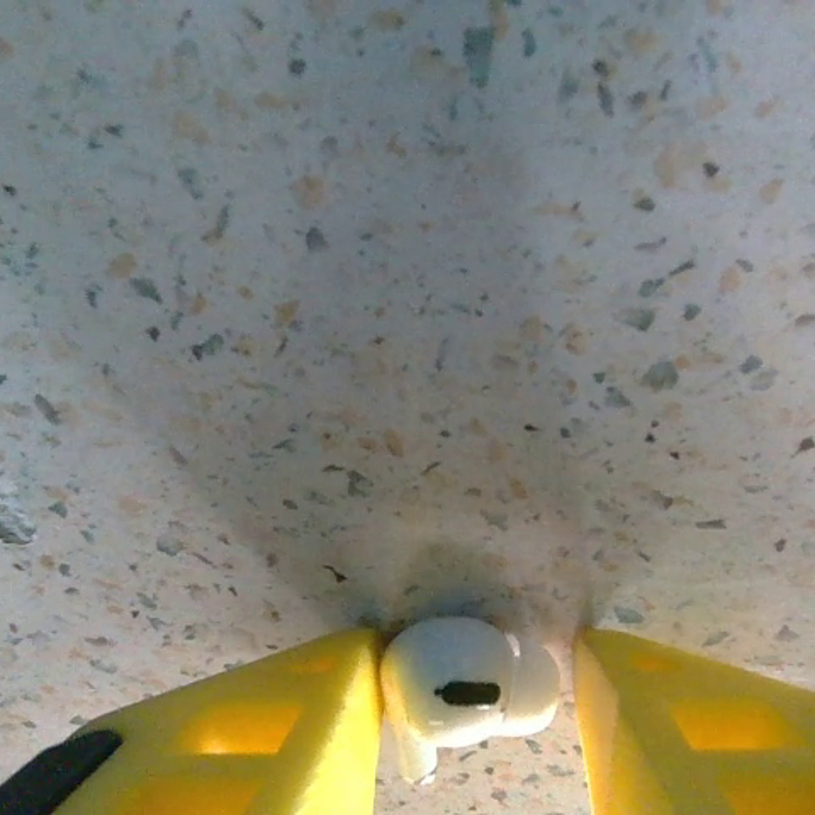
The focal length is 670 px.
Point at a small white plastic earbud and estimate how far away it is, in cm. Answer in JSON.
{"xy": [466, 683], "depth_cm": 8.2}
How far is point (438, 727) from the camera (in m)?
0.083
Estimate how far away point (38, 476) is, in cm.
8.1
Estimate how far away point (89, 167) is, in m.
0.062
